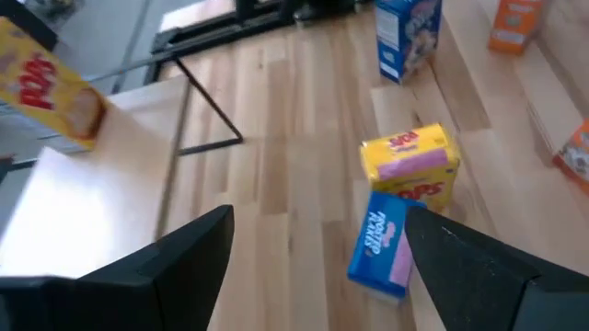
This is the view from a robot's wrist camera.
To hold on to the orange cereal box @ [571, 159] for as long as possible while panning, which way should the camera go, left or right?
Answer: right
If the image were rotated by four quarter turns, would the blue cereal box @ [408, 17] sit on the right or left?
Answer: right
